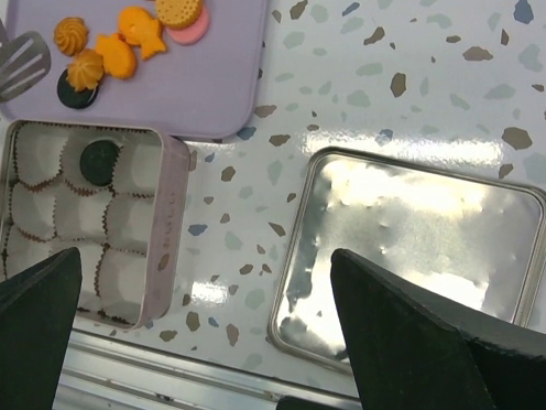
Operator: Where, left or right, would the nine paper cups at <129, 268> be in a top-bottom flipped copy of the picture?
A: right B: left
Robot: B
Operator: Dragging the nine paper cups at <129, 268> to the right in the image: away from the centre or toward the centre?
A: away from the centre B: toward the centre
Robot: B
